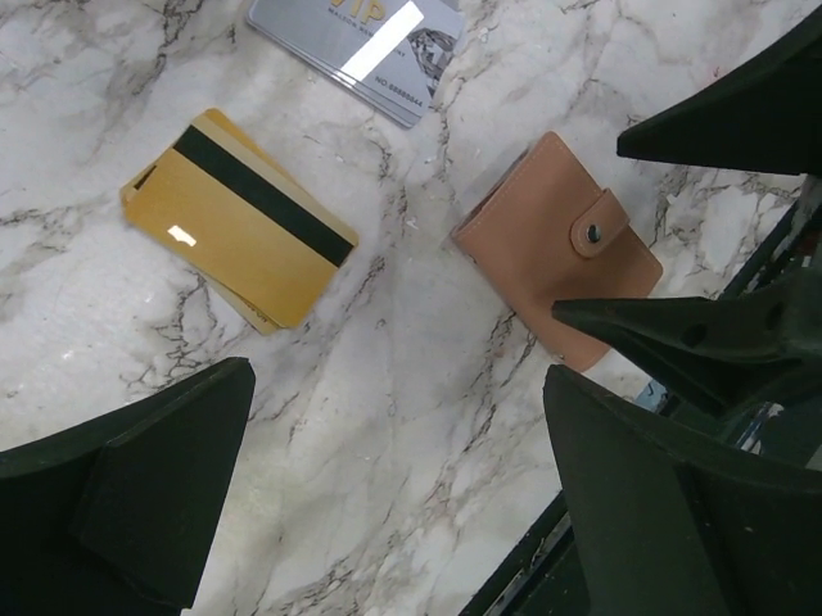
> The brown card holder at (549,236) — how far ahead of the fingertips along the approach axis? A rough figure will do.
about 110 mm
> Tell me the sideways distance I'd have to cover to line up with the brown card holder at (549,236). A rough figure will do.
74 mm to the right
